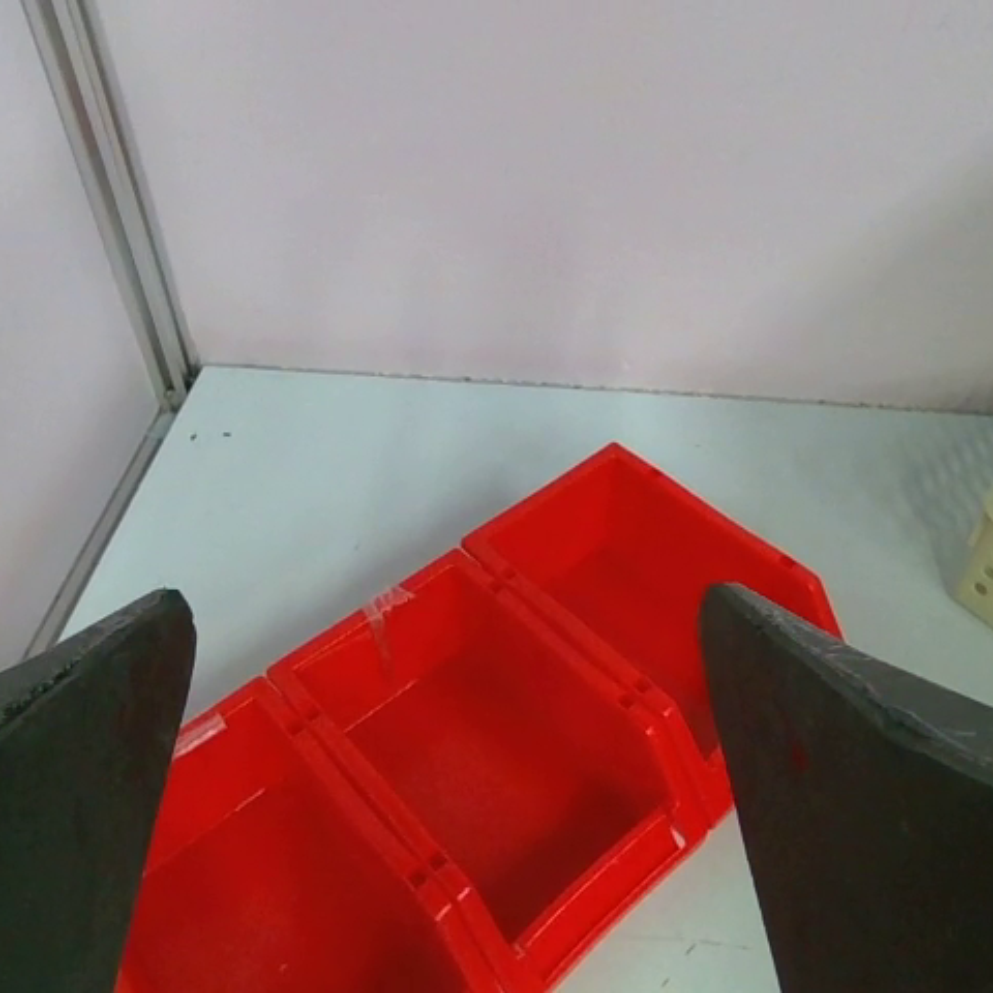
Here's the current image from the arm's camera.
- Exercise: find the lateral displacement from the fingertips to the red compartmented bin at pixel [611, 547].
- Right: 4.0 inches
